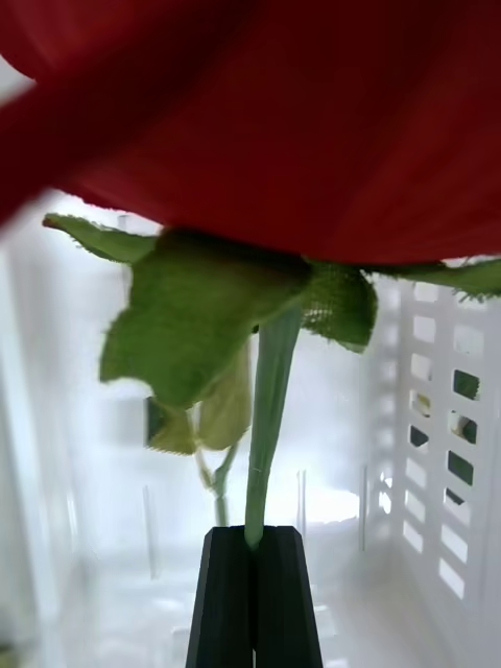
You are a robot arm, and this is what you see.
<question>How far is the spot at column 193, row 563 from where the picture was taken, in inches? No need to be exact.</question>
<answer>12 inches</answer>
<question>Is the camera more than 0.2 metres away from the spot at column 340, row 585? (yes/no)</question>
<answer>yes</answer>
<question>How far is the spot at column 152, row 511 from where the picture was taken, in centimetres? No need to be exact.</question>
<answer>29 centimetres</answer>
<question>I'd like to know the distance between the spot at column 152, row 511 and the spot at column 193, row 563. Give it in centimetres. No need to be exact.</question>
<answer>5 centimetres</answer>
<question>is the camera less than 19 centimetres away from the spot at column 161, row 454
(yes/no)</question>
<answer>no</answer>
